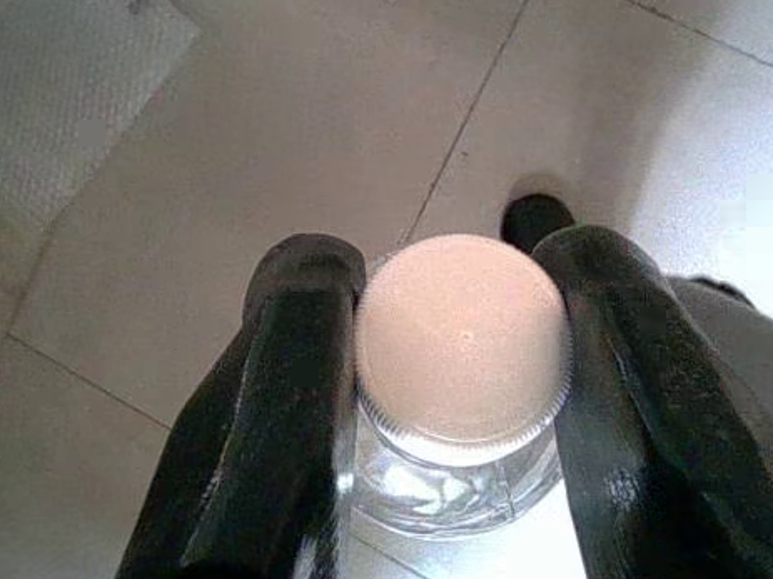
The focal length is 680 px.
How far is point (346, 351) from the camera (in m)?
0.074
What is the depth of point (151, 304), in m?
0.692
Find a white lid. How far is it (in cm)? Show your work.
Pixel: (459, 327)
Opposite edges: (463, 236), (463, 464)
Span in the image = 464 − 236 = 228 px
Real span ≈ 2.9 cm
Distance from the camera = focal length × real span ÷ span in the image = 680 × 2.9 ÷ 228 = 8.6 cm
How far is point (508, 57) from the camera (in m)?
0.617
